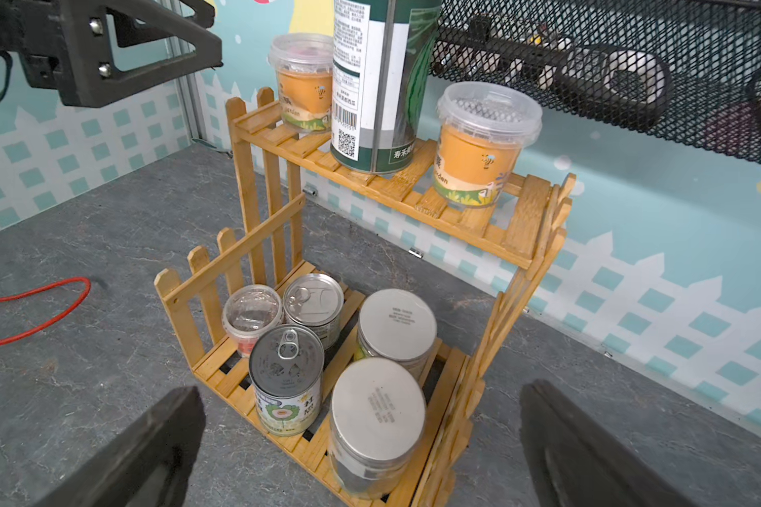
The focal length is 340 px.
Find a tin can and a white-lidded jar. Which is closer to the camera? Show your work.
Tin can: at (385, 5), depth: about 20.7 cm
White-lidded jar: at (379, 399), depth: about 30.8 cm
Compare the depths: 20.7 < 30.8
Answer: tin can
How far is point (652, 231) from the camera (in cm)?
44.0
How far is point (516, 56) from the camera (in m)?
0.32
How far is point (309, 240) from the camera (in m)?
0.62
